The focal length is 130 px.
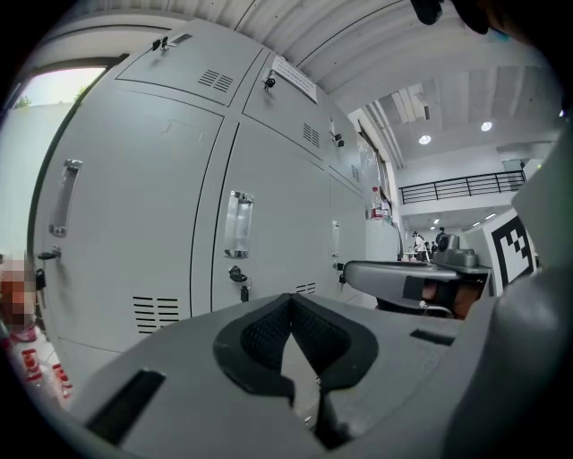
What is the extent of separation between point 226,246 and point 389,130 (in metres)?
5.837

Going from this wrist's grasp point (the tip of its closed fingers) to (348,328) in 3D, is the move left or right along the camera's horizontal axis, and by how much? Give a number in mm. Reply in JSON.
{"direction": "right", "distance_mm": 21}

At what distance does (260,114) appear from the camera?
25.1 centimetres

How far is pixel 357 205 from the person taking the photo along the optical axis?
52.2 cm

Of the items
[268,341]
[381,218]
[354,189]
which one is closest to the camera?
[268,341]

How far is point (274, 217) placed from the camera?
0.857 ft

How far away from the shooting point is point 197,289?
16.8 centimetres

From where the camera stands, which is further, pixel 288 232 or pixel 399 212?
pixel 399 212

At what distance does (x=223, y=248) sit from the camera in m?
0.197

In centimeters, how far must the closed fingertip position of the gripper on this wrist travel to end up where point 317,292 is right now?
25.5

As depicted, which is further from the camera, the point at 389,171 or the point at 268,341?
the point at 389,171

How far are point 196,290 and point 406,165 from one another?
790.8 cm

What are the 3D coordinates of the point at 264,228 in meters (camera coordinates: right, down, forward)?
(-0.042, -0.001, 0.246)

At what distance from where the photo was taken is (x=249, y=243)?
0.740 ft

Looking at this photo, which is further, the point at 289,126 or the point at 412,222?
the point at 412,222

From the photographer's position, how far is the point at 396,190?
441.0 cm

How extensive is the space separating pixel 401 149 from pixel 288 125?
22.973 ft

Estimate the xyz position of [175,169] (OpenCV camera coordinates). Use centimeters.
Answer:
(-16.3, -8.6, 15.6)

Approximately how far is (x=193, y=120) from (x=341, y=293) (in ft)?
1.891

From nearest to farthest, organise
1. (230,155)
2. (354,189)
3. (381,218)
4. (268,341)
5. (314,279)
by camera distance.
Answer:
(268,341) < (230,155) < (314,279) < (354,189) < (381,218)

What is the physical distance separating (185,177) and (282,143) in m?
0.221

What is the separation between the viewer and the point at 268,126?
0.262 meters

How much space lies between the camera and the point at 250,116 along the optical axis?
0.770 feet

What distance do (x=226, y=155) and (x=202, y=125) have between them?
71mm

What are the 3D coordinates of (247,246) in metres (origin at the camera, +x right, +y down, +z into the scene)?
(-0.068, 0.031, 0.223)

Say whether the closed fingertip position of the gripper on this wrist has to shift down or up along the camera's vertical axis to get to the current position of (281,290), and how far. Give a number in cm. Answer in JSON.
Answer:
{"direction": "down", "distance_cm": 7.2}

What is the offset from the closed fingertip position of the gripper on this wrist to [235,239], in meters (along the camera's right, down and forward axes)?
(-0.092, -0.035, 0.101)
